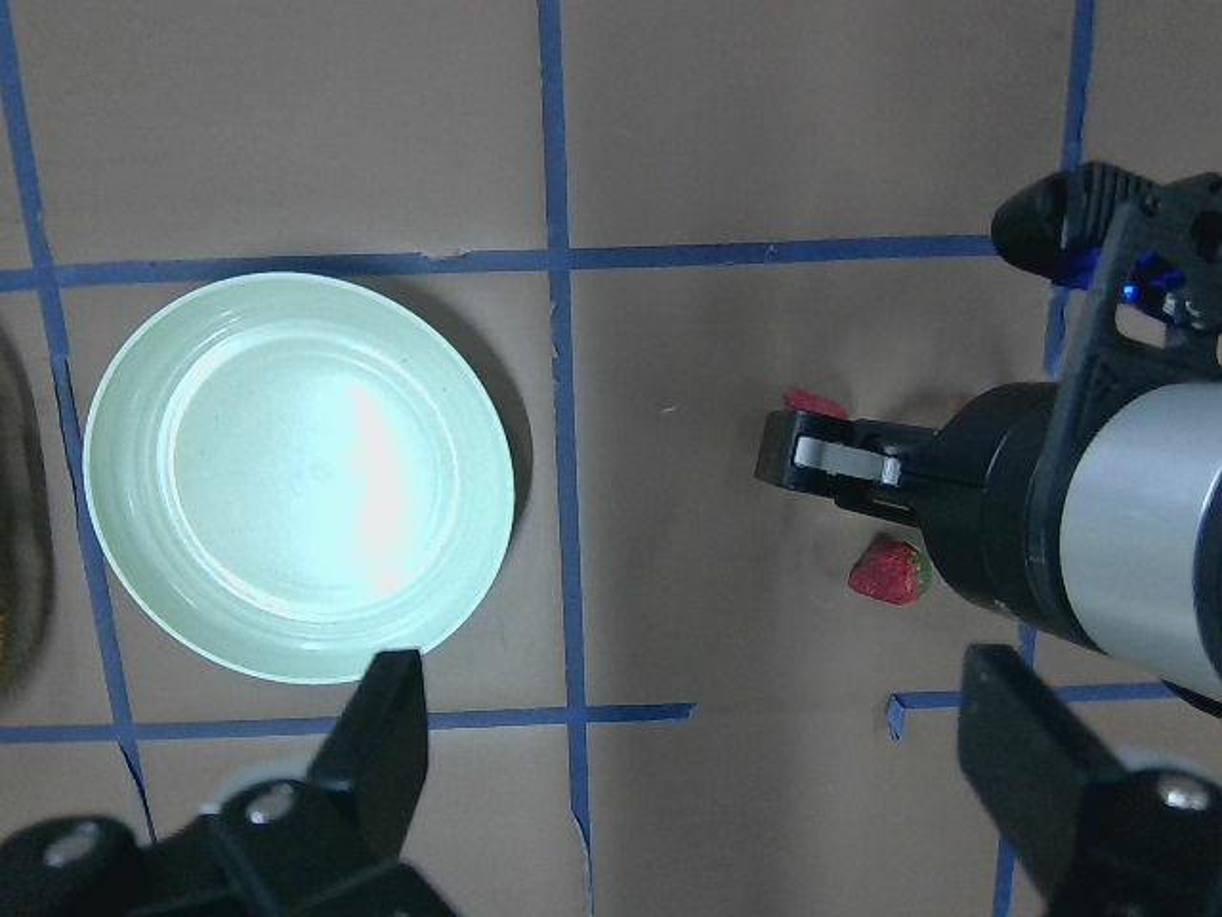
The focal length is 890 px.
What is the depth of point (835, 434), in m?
0.303
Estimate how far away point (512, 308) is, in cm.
42.6
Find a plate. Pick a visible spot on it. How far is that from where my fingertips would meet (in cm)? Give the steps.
Where the fingertips would meet: at (691, 672), depth ≈ 15.9 cm
Plate: at (298, 469), depth ≈ 43.7 cm
Forward = object depth − fingertip depth = 43.7 − 15.9 = 27.8 cm
Right of the fingertips ≈ -17.2 cm
Down from the fingertips ≈ -3.2 cm
Distance = √(forward² + right² + down²) = √(27.8² + (-17.2)² + (-3.2)²) = 32.8 cm
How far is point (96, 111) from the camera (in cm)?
40.0
